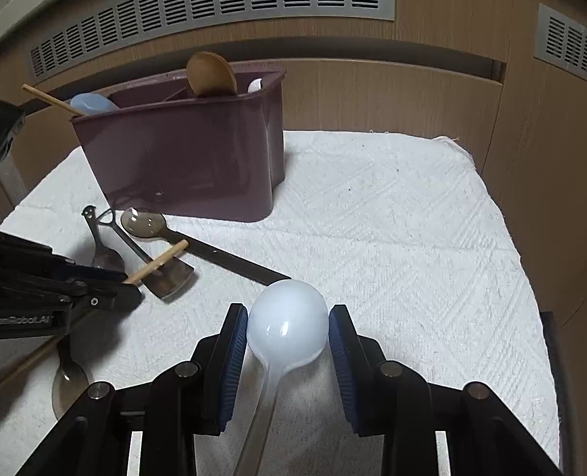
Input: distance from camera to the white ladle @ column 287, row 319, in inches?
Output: 4.8
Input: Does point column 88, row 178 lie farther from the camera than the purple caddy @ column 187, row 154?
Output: Yes
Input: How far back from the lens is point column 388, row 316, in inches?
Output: 6.5
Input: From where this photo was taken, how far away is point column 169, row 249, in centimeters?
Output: 20.3
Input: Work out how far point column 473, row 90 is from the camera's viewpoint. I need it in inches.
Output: 11.1
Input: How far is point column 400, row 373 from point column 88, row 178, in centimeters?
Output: 39.7
